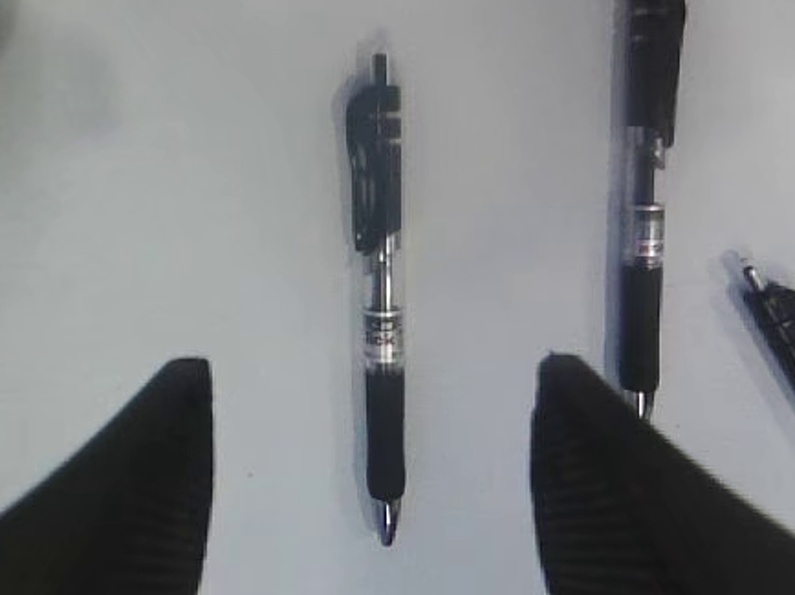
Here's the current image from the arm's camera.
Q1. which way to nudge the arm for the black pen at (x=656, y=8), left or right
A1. right

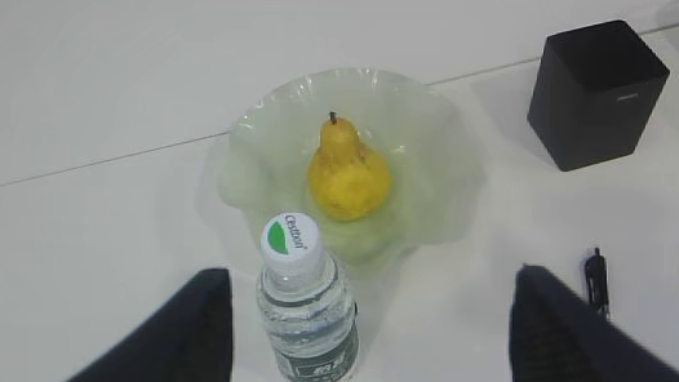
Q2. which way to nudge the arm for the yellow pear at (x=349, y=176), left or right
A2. left

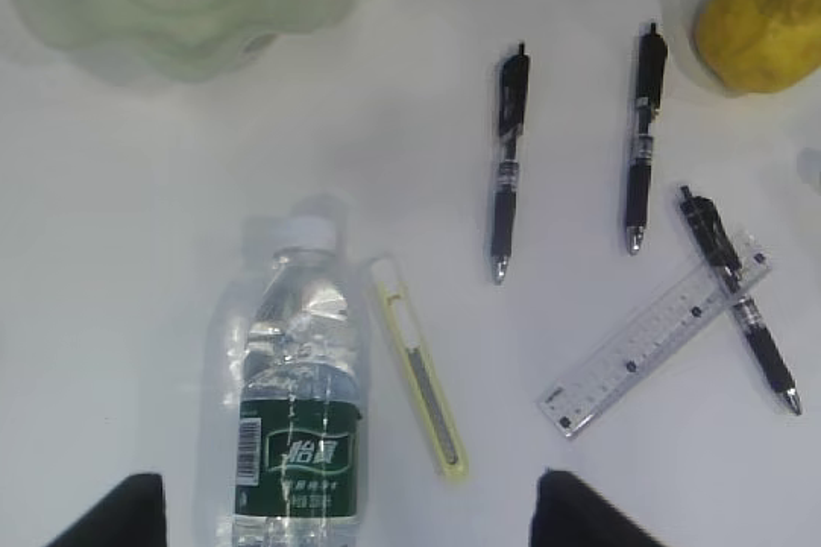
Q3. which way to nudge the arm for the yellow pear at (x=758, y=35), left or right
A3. right

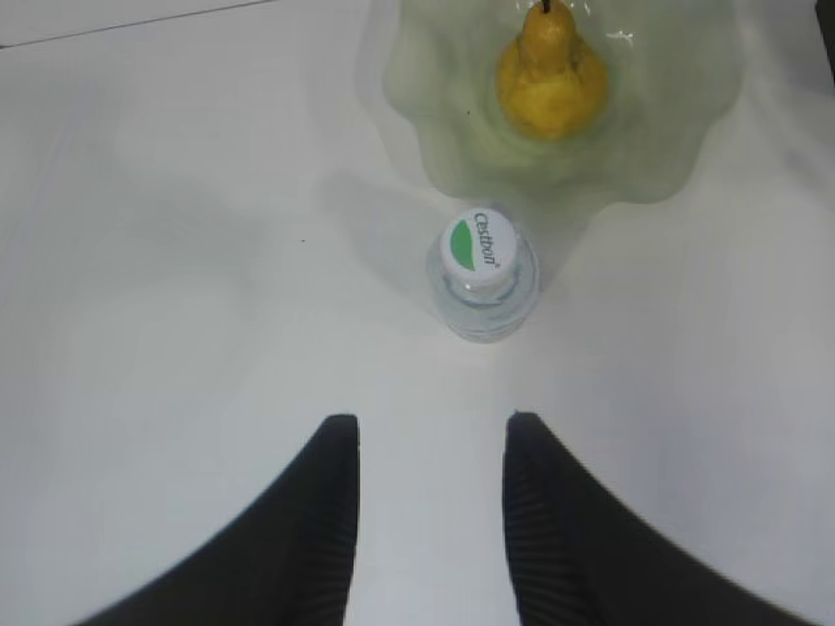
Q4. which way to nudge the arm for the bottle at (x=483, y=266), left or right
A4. right

